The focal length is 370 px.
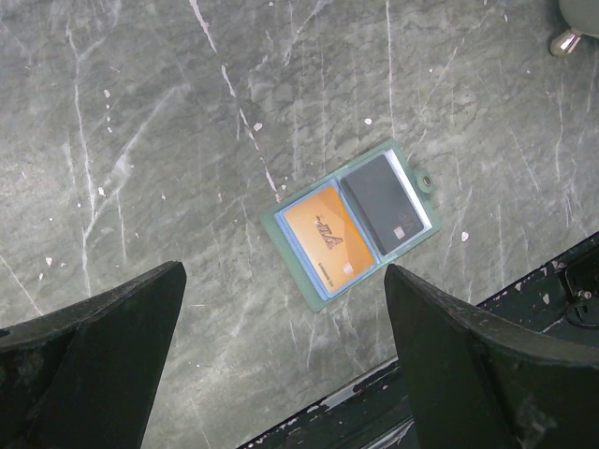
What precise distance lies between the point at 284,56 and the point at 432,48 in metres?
0.17

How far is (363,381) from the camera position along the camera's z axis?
0.35 meters

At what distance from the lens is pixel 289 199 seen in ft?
1.12

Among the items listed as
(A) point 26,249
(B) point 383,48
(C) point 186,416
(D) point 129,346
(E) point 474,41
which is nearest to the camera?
(D) point 129,346

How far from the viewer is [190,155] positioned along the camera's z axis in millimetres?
320

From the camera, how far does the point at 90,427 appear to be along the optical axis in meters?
0.09

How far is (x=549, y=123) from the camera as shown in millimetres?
431

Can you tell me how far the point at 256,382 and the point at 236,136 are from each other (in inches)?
8.71

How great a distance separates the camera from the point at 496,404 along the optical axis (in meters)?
0.08

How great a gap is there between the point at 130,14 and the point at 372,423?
0.43 metres

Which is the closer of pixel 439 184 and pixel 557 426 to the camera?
pixel 557 426

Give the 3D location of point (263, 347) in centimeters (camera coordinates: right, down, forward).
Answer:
(-3.2, 10.8, 32.8)

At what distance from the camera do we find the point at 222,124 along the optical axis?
1.080ft

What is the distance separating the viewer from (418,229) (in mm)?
369

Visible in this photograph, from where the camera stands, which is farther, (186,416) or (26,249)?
(186,416)

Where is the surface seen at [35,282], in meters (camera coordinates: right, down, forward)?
(-0.206, 0.044, 0.284)

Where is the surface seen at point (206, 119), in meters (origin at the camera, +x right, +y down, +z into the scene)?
(-0.082, -0.096, 0.326)

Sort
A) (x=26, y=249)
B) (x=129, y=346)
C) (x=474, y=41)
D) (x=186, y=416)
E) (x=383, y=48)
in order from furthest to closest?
(x=474, y=41) > (x=383, y=48) > (x=186, y=416) > (x=26, y=249) > (x=129, y=346)

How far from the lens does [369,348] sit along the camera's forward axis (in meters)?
0.35

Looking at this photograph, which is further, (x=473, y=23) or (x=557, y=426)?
(x=473, y=23)

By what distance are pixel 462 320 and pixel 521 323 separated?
38.1 centimetres

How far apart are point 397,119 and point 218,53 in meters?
0.19

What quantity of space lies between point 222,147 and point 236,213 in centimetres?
6.1
